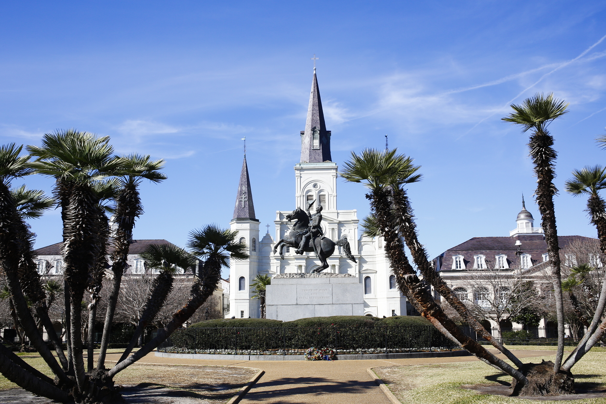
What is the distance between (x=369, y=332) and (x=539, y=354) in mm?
9740

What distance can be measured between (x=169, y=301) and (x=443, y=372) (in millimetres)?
40482

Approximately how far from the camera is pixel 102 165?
9742mm

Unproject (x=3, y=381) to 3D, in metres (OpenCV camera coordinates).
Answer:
(-8.14, 4.89, 13.98)

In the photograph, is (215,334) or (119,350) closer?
(215,334)

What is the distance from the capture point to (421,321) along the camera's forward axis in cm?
2298

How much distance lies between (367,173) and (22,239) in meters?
7.14

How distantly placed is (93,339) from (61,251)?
275 cm

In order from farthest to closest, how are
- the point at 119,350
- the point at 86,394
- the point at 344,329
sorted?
the point at 119,350, the point at 344,329, the point at 86,394

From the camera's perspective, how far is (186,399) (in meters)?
10.9

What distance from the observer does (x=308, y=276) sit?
978 inches

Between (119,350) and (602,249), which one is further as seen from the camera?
(119,350)

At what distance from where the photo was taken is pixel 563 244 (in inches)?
2463

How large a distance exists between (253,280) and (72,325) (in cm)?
7127

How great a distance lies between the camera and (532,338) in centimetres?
4544

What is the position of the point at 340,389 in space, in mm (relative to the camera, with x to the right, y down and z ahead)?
(933, 4677, 12828)

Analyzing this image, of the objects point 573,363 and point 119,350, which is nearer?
point 573,363

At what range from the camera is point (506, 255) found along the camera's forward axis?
73.0 metres

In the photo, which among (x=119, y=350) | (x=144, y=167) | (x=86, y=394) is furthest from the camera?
(x=119, y=350)

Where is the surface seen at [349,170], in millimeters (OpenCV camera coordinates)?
(1008, -682, 11188)

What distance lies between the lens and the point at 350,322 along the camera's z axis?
70.7 feet

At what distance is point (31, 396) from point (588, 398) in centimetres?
1152

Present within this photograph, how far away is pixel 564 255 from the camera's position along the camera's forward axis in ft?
154
